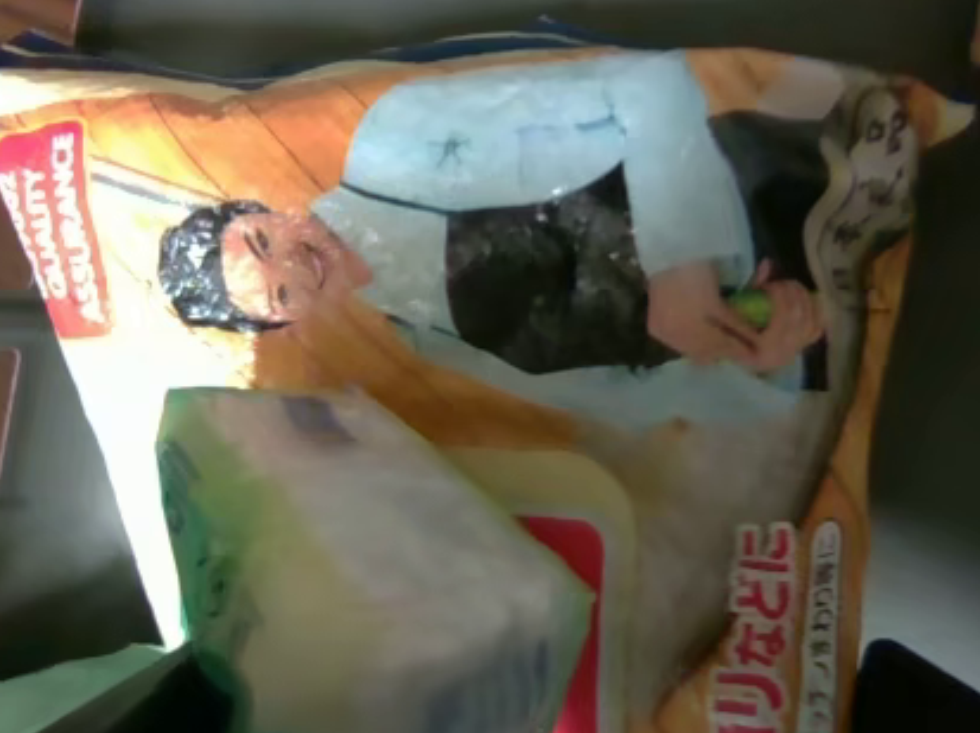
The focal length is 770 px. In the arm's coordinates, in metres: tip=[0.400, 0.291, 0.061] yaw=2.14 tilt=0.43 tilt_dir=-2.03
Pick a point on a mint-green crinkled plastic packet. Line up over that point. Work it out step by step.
Mint-green crinkled plastic packet: pixel (390, 615)
Where the gripper would land: (526, 687)
Error right in the image ≈ -0.007 m
Error up in the image ≈ 0.017 m
Image right, in the arm's axes = (cos(yaw), sin(yaw)) = (cos(2.14), sin(2.14)) = (-0.539, 0.842)
Image up, in the arm's axes = (-sin(yaw), cos(yaw)) = (-0.842, -0.539)
Move = error right * image right + error up * image up = -0.007 * (-0.539, 0.842) + 0.017 * (-0.842, -0.539) = (-0.011, -0.015) m
New position = tip + move = (0.400, 0.291) + (-0.011, -0.015) = (0.389, 0.276) m
Length of the move = sqrt((-0.011)^2 + (-0.015)^2) = 0.019 m
Already lined up (within 0.02 m)? 0.019 < 0.02, so yes
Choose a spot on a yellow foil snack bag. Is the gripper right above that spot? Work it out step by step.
Yellow foil snack bag: pixel (537, 233)
Where the gripper would land: (526, 687)
Error right in the image ≈ 0.002 m
Error up in the image ≈ 0.055 m
Image right, in the arm's axes = (cos(yaw), sin(yaw)) = (cos(2.14), sin(2.14)) = (-0.539, 0.842)
Image up, in the arm's axes = (-sin(yaw), cos(yaw)) = (-0.842, -0.539)
Move = error right * image right + error up * image up = 0.002 * (-0.539, 0.842) + 0.055 * (-0.842, -0.539) = (-0.047, -0.028) m
New position = tip + move = (0.400, 0.291) + (-0.047, -0.028) = (0.353, 0.263) m
Length of the move = sqrt((-0.047)^2 + (-0.028)^2) = 0.055 m
Lined up (within 0.02 m)? 0.055 >= 0.02, so no
